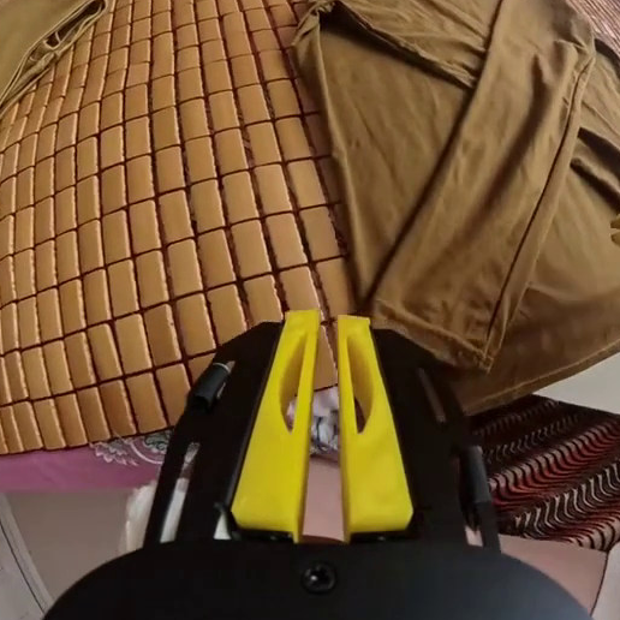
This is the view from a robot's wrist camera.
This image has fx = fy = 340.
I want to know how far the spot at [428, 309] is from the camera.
22.6 cm
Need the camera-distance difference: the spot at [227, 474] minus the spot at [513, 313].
-16.1 cm
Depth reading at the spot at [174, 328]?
22.4 cm
